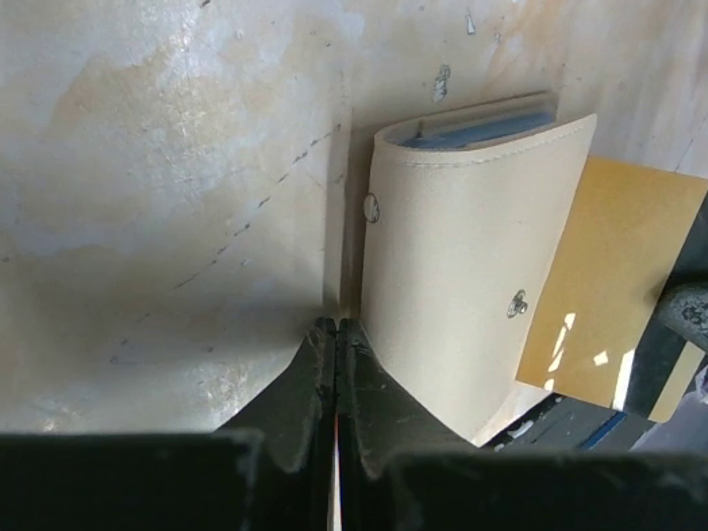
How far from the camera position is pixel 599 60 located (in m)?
0.182

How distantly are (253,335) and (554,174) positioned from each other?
8.5 cm

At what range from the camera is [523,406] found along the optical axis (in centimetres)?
26.5

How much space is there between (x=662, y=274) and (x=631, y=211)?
23 mm

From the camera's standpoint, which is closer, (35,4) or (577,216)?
(35,4)

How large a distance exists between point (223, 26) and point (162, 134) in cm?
2.2

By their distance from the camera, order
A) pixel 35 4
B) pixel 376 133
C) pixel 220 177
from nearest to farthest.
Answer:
1. pixel 35 4
2. pixel 220 177
3. pixel 376 133

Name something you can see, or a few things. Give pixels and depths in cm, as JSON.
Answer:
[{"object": "card", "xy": [619, 272], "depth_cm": 17.6}]

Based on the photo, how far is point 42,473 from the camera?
0.032 m

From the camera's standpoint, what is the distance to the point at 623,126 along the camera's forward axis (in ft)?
0.691

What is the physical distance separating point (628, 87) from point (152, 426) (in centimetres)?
18.5

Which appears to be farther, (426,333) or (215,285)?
(426,333)

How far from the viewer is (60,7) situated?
8.3cm

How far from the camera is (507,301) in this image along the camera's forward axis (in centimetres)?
16.1

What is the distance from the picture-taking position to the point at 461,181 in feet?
0.415

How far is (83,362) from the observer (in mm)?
111

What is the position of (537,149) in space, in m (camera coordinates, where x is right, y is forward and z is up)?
(0.043, 0.138, 0.027)

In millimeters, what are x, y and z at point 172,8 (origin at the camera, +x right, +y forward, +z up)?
(-30, 93, 42)
